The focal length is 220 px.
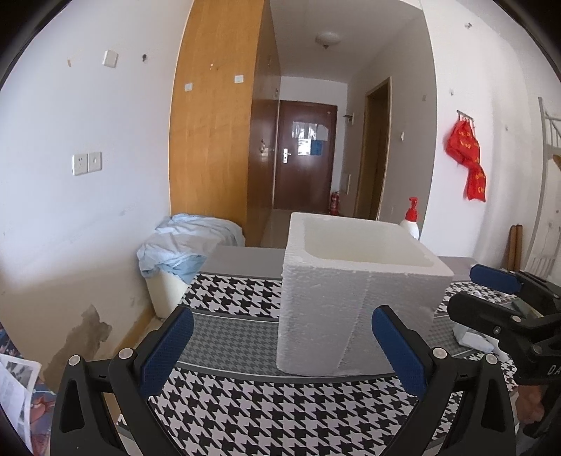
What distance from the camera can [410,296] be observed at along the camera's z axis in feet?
0.592

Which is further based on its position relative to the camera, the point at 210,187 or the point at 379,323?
the point at 210,187

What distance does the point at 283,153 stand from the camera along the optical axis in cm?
361.6

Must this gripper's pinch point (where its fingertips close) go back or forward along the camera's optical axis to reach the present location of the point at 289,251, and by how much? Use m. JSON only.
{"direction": "forward", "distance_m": 0.069}

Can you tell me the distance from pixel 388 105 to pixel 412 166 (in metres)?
0.832

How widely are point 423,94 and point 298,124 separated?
8.583ft

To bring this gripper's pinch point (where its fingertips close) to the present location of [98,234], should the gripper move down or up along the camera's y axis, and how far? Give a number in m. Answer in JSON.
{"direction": "up", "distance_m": 0.083}

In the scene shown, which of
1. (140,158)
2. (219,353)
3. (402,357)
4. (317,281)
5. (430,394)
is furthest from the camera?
(140,158)

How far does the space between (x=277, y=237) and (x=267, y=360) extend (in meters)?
2.459

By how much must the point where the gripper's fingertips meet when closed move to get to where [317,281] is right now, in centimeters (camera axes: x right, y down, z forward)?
(3.0, -0.4, 5.0)

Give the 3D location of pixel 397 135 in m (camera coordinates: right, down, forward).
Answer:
(1.089, -1.022, 1.637)

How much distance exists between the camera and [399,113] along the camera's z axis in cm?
153.2

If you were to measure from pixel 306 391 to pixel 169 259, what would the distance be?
1038 millimetres

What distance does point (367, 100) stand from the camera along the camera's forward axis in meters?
2.236

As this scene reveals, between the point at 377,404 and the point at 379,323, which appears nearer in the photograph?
the point at 379,323

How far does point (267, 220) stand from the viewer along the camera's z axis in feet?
9.876

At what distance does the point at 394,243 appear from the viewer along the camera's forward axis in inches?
11.79

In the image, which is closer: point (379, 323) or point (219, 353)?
point (379, 323)

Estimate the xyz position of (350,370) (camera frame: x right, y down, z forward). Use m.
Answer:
(0.086, 0.160, 0.230)

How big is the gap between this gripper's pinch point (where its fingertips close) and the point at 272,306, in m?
0.256

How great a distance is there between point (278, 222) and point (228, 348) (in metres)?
3.016

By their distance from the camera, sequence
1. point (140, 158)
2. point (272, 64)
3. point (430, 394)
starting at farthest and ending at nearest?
point (272, 64) → point (140, 158) → point (430, 394)

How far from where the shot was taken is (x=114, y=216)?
0.848 metres

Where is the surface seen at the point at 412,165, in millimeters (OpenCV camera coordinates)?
(1065, -644, 1443)

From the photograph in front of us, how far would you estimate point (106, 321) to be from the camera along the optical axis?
78.0 centimetres

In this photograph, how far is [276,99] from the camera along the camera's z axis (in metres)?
2.848

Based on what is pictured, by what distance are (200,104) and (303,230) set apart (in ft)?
4.660
